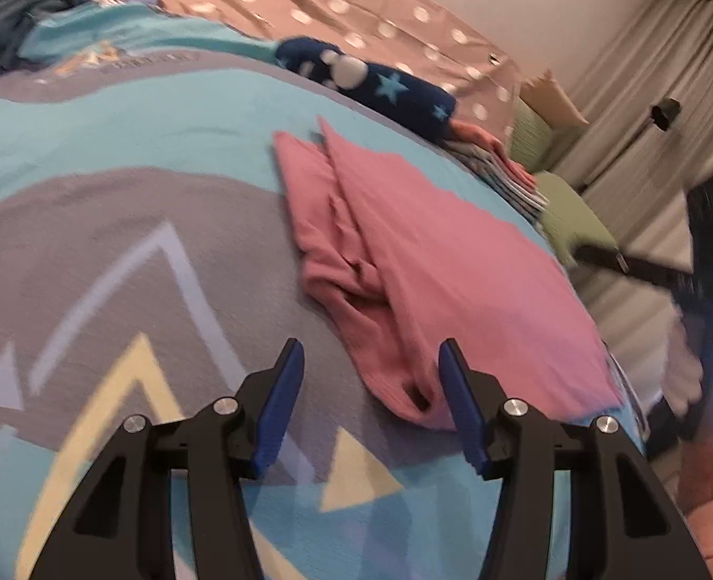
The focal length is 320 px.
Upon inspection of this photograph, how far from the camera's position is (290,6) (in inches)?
27.86

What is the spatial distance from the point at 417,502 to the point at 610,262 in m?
0.19

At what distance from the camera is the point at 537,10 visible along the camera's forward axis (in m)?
0.93

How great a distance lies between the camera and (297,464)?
10.8 centimetres

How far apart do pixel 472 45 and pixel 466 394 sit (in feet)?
4.85

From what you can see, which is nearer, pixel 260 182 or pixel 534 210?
pixel 260 182

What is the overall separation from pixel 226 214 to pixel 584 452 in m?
0.19

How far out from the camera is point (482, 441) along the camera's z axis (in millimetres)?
75

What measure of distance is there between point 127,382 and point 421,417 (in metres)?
0.12

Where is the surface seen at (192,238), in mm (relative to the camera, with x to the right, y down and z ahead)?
(-83, -25, 147)

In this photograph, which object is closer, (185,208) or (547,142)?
(185,208)

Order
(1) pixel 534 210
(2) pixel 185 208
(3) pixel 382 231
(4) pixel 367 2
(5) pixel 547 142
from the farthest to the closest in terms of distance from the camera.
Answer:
1. (5) pixel 547 142
2. (4) pixel 367 2
3. (1) pixel 534 210
4. (3) pixel 382 231
5. (2) pixel 185 208

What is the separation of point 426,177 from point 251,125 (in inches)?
8.23

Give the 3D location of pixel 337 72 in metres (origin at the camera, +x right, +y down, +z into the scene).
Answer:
(-0.037, -0.371, 0.464)

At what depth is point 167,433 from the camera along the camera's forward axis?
7.3cm

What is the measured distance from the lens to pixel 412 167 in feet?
1.12

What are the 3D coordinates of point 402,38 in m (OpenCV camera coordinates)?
(0.159, -0.912, 0.909)

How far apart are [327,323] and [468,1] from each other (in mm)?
1548

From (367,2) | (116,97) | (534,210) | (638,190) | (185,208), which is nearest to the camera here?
(185,208)

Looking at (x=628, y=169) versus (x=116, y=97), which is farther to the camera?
(x=628, y=169)

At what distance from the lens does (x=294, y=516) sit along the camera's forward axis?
0.09 metres

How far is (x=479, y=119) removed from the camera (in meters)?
1.11

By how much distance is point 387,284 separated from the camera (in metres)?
0.16
